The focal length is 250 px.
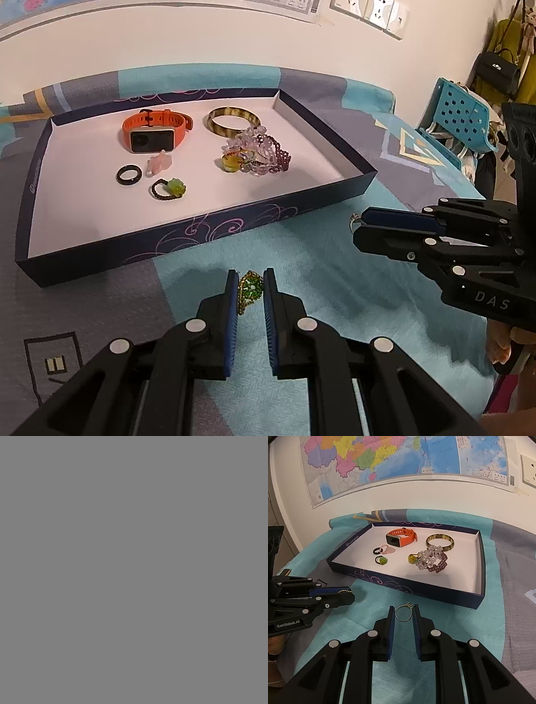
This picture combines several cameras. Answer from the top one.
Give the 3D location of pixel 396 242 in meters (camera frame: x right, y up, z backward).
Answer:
(0.076, -0.015, -0.132)

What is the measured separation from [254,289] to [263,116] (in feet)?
0.80

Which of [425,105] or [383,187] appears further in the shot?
[425,105]

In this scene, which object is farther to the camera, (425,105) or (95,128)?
(425,105)

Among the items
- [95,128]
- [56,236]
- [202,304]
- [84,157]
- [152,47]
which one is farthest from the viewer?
[152,47]

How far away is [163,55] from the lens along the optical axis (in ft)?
0.88

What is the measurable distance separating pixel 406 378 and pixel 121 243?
144mm

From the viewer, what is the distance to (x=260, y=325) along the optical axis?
0.14 metres

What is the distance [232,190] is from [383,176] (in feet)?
0.63

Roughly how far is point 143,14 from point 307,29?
0.882ft

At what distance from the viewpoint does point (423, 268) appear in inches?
4.59

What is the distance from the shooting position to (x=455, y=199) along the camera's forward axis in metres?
0.15

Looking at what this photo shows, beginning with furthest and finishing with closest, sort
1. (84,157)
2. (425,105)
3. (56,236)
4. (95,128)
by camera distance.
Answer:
(425,105) > (95,128) > (84,157) > (56,236)

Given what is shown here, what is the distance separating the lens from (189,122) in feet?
0.77

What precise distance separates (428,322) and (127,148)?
31.1 centimetres

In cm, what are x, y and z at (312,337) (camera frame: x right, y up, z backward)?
(1.5, -3.8, -7.3)

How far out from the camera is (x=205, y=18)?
0.836 feet

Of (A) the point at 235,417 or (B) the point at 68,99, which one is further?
(B) the point at 68,99

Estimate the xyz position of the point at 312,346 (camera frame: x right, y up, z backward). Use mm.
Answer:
(15, -41, -71)

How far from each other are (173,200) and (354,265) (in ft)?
0.48

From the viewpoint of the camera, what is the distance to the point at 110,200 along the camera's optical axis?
0.536 feet

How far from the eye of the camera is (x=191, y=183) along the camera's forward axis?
0.20 metres

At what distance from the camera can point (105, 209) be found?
156 mm
